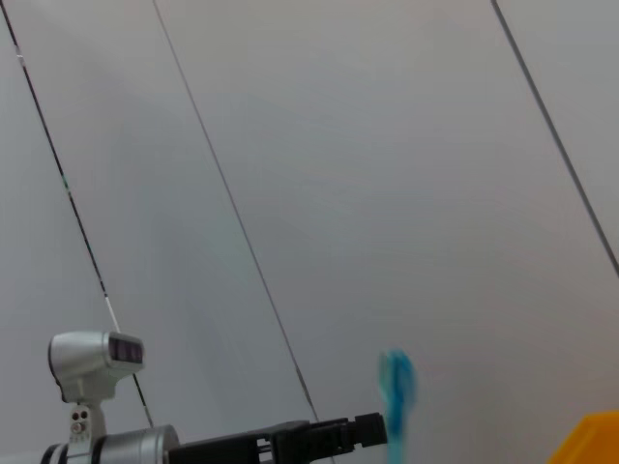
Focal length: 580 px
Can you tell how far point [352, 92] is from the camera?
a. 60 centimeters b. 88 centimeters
a
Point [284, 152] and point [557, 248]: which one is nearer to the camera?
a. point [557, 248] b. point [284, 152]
a
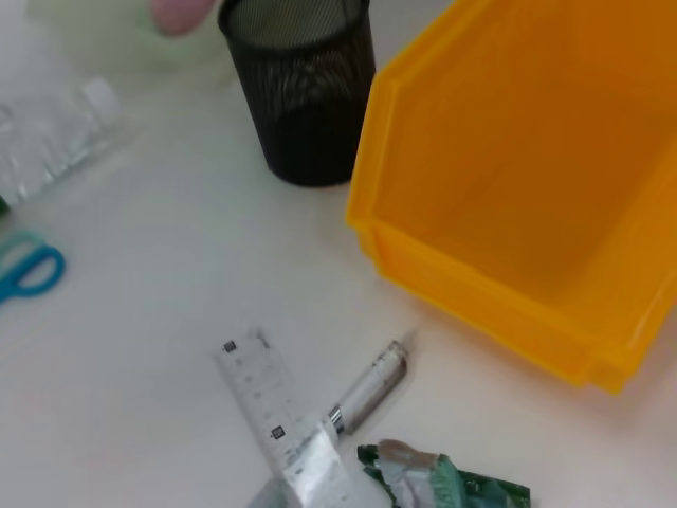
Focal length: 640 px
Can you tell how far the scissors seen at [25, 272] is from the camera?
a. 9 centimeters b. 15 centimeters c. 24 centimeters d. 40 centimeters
d
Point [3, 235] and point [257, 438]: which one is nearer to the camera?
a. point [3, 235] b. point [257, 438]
b
